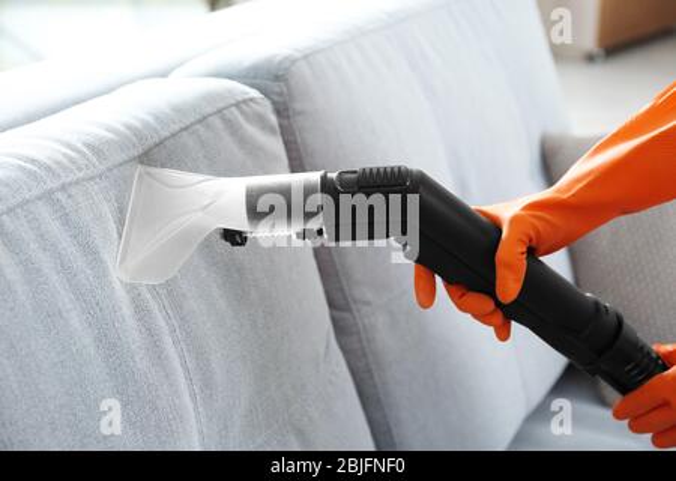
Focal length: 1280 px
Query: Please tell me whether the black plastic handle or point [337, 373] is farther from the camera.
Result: Point [337, 373].
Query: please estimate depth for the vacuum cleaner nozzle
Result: 44.0 in.
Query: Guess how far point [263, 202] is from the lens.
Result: 42.5 in.
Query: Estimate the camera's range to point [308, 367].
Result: 51.2 in.
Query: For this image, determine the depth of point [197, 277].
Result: 45.7 in.
